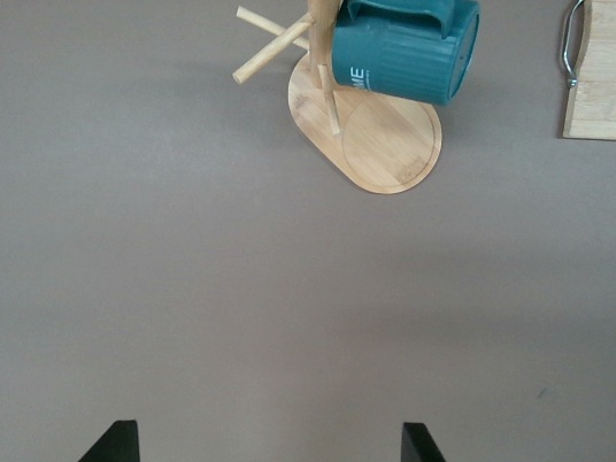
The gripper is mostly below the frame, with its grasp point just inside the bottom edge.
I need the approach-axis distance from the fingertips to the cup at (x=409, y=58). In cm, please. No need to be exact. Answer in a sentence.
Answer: The along-axis distance from the fingertips to the cup at (x=409, y=58) works out to 19 cm.
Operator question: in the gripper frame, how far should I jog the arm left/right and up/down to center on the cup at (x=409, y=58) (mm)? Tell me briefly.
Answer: You'd move 95 mm right and 215 mm up.
